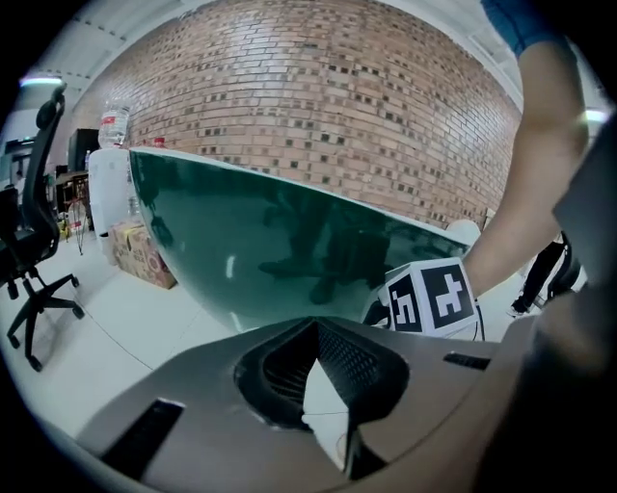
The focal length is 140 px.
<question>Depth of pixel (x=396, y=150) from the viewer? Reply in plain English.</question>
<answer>Depth: 763 mm.</answer>
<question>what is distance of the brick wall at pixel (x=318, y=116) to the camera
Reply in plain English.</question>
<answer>It's 694 mm away.</answer>
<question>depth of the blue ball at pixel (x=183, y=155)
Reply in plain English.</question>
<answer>I don't see the blue ball anywhere in the frame.</answer>
